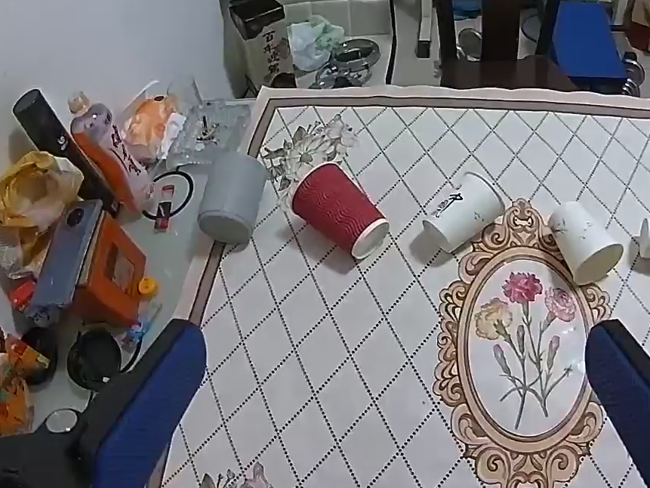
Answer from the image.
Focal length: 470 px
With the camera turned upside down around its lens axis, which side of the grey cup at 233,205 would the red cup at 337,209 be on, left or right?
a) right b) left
b

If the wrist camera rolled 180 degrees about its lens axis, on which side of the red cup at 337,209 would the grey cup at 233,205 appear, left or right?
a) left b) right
b

